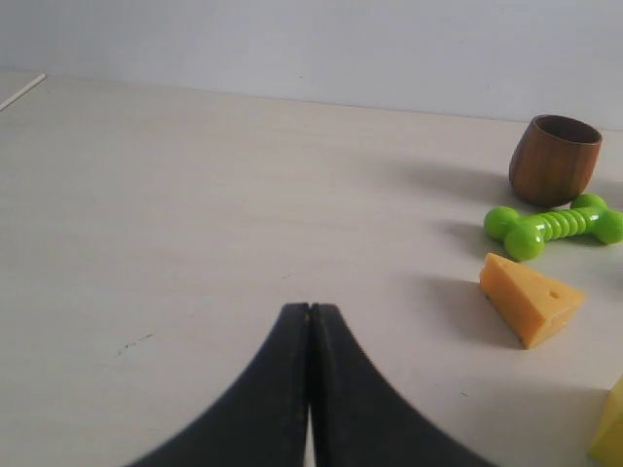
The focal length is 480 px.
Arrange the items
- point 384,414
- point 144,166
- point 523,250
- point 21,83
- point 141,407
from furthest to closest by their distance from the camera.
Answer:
point 21,83
point 144,166
point 523,250
point 141,407
point 384,414

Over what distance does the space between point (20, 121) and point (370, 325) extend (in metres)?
0.387

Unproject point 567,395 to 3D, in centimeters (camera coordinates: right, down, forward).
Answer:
(13.5, 9.6, 25.4)

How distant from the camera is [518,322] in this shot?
28.2 centimetres

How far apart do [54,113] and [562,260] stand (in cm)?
47.3

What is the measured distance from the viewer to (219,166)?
0.422m

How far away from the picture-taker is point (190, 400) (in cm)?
23.3

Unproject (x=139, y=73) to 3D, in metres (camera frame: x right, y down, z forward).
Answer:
(-0.194, -0.159, 0.552)

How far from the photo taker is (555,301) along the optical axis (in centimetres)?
27.0

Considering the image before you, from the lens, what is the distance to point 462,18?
526 mm

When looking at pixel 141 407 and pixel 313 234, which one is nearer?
pixel 141 407

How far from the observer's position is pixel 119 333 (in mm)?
262

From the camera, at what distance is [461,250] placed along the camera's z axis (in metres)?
0.355

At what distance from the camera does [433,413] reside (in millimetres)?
245

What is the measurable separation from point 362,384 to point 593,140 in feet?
1.293

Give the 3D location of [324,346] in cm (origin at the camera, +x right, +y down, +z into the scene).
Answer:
(0.3, 2.6, 9.3)

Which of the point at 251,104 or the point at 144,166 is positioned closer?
the point at 144,166

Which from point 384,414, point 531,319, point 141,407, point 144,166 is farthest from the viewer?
point 144,166

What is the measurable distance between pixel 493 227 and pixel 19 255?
322mm

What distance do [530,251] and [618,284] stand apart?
68 millimetres

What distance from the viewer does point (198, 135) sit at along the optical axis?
1.536 ft

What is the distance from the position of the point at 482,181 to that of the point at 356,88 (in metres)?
0.199
